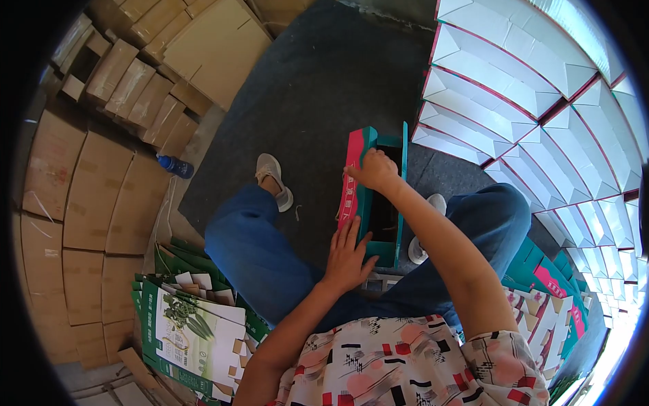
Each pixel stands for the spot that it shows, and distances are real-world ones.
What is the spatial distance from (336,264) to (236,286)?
203 mm

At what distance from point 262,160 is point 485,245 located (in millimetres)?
770

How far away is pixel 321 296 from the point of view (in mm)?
376

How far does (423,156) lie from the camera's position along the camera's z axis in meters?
0.73

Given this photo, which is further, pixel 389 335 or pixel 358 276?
pixel 358 276

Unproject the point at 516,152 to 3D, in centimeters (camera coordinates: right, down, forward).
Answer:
(62.3, -17.7, 46.0)

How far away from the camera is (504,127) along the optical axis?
397 mm

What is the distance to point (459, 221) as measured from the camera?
346mm

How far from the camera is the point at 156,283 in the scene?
0.54m

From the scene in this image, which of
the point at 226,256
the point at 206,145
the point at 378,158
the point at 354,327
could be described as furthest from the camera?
the point at 206,145

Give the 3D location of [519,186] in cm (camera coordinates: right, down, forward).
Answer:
(75.8, -7.5, 55.4)

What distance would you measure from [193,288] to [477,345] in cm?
79.5

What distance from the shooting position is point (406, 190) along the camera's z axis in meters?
0.32

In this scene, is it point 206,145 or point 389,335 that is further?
point 206,145

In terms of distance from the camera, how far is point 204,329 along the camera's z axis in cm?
55.1

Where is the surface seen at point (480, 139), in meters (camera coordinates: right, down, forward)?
(0.511, -0.217, 0.535)

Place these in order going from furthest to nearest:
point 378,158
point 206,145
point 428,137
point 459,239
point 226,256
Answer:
point 206,145 > point 428,137 > point 378,158 > point 226,256 > point 459,239

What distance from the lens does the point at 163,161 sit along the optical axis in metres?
0.72

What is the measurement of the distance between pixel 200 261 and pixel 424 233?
809 millimetres

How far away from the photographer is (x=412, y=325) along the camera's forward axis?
10.32 inches

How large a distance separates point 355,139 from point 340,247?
0.881 feet

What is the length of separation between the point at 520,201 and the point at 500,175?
557 mm

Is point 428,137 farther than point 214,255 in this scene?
Yes
